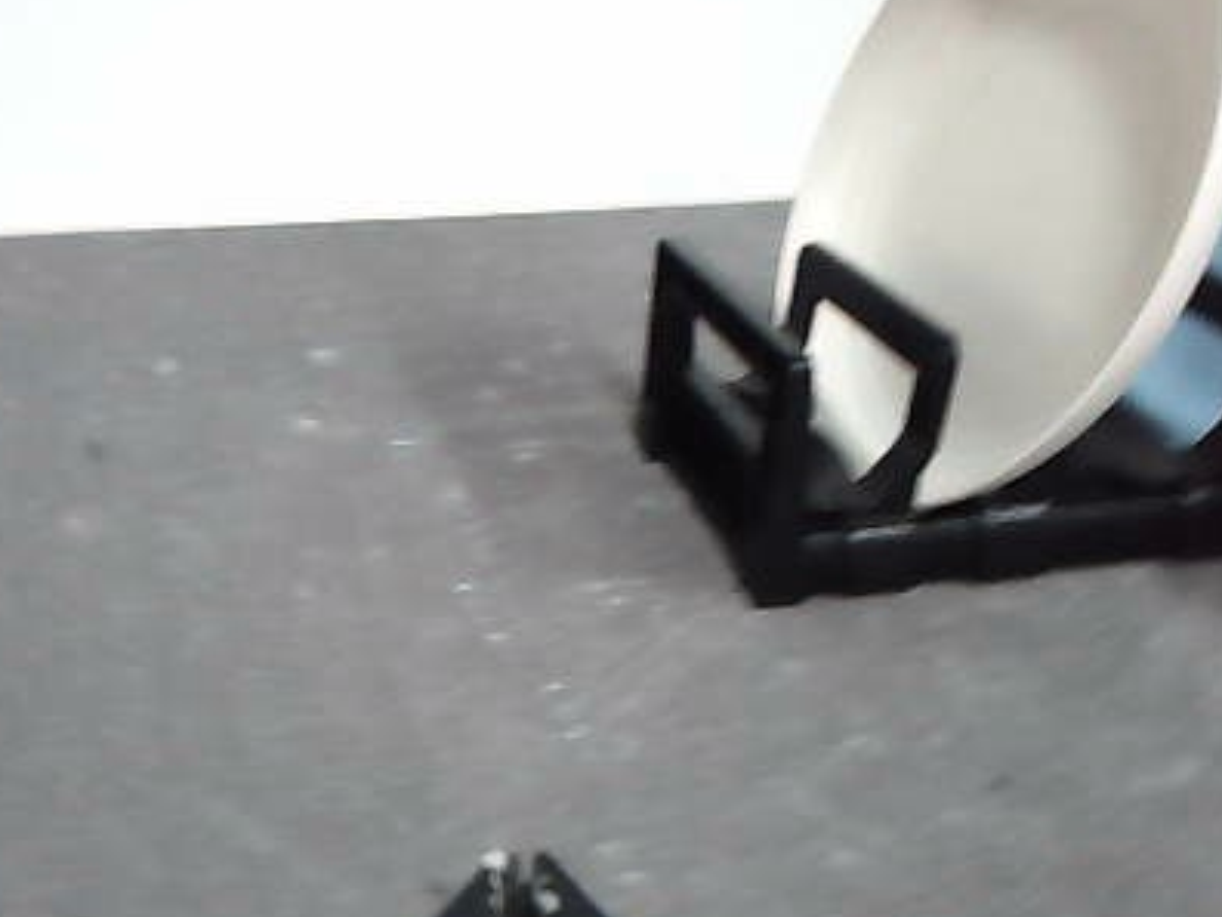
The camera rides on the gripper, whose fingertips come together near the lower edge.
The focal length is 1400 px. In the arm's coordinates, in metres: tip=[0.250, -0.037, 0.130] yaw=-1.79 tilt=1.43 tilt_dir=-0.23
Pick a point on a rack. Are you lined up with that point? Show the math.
Rack: at (806, 467)
Spot straight below the gripper: below the picture
Error right in the picture ≈ 0.096 m
Error up in the picture ≈ 0.303 m
Picture right, in the arm's axes = (cos(yaw), sin(yaw)) = (cos(-1.79), sin(-1.79)) = (-0.217, -0.976)
Picture up, in the arm's axes = (-sin(yaw), cos(yaw)) = (0.976, -0.217)
Move = error right * picture right + error up * picture up = 0.096 * (-0.217, -0.976) + 0.303 * (0.976, -0.217) = (0.275, -0.159) m
New position = tip + move = (0.250, -0.037) + (0.275, -0.159) = (0.525, -0.196) m
Distance to move = sqrt(0.275^2 + (-0.159)^2) = 0.318 m
Lined up (within 0.02 m)? 0.318 >= 0.02, so no
